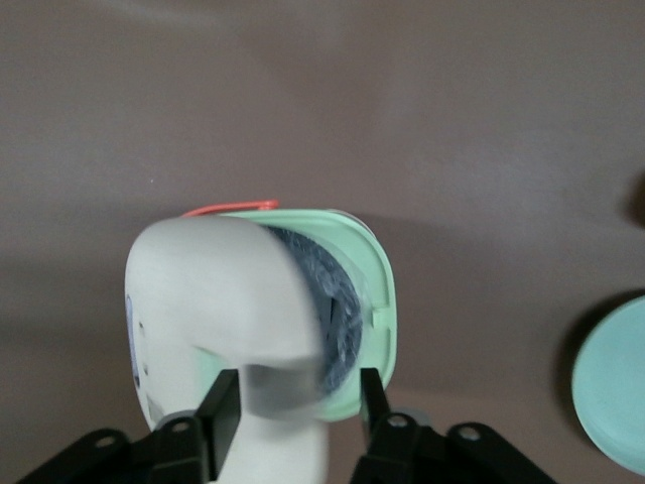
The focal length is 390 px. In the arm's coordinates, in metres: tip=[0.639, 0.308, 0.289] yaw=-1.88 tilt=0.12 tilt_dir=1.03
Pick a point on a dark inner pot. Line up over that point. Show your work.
Dark inner pot: at (338, 314)
Where the gripper would land: (307, 363)
Error right in the image ≈ 0.004 m
Error up in the image ≈ -0.006 m (measured parallel to the ground, though from here the point appears above the landing spot)
Image right, in the arm's axes = (cos(yaw), sin(yaw)) = (cos(-1.88), sin(-1.88)) = (-0.304, -0.953)
Image up, in the arm's axes = (-sin(yaw), cos(yaw)) = (0.953, -0.304)
Move = error right · image right + error up · image up = 0.004 · (-0.304, -0.953) + (-0.006) · (0.953, -0.304) = (-0.007, -0.002) m
Goal = tip + move = (0.639, 0.308) + (-0.007, -0.002) = (0.632, 0.306) m
Distance to move = √((-0.007)² + (-0.002)²) = 0.007 m
Lined up before moving (within 0.02 m)? 0.007 < 0.02, so yes
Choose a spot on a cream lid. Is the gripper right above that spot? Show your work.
Cream lid: at (213, 292)
Where the gripper would land: (307, 363)
Error right in the image ≈ -0.039 m
Error up in the image ≈ 0.032 m
Image right, in the arm's axes = (cos(yaw), sin(yaw)) = (cos(-1.88), sin(-1.88)) = (-0.304, -0.953)
Image up, in the arm's axes = (-sin(yaw), cos(yaw)) = (0.953, -0.304)
Move = error right · image right + error up · image up = -0.039 · (-0.304, -0.953) + 0.032 · (0.953, -0.304) = (0.042, 0.027) m
Goal = tip + move = (0.639, 0.308) + (0.042, 0.027) = (0.681, 0.335) m
Distance to move = √(0.042² + 0.027²) = 0.050 m
Lined up (within 0.02 m)? 0.050 ≥ 0.02, so no
